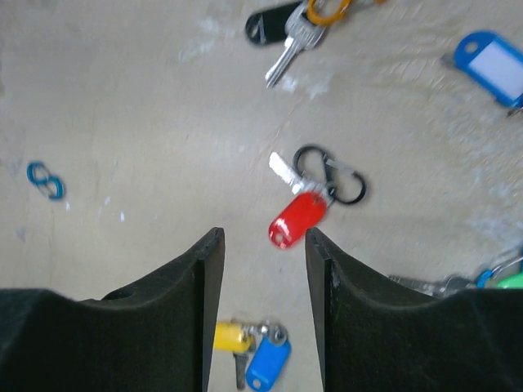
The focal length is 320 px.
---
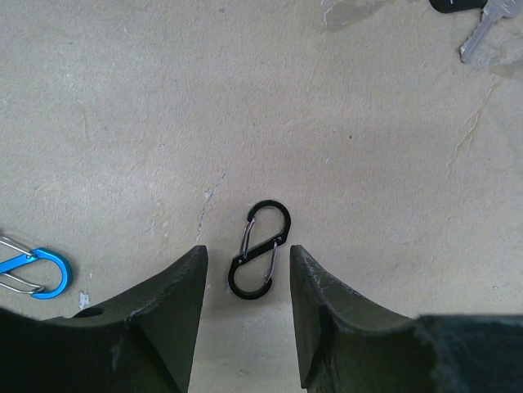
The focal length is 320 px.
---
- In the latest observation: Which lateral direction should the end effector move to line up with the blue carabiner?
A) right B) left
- B
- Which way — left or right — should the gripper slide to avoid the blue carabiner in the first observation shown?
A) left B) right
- B
